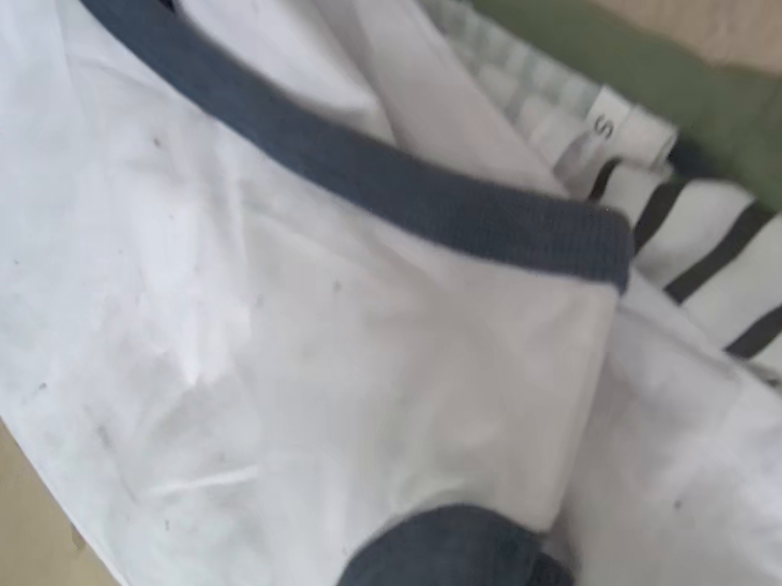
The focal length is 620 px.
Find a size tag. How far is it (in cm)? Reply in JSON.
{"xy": [627, 133], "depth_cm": 15.4}
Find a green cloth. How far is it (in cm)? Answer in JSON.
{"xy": [763, 130], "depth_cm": 15.8}
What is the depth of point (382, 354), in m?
0.14
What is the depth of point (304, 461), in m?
0.15
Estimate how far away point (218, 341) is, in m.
0.18
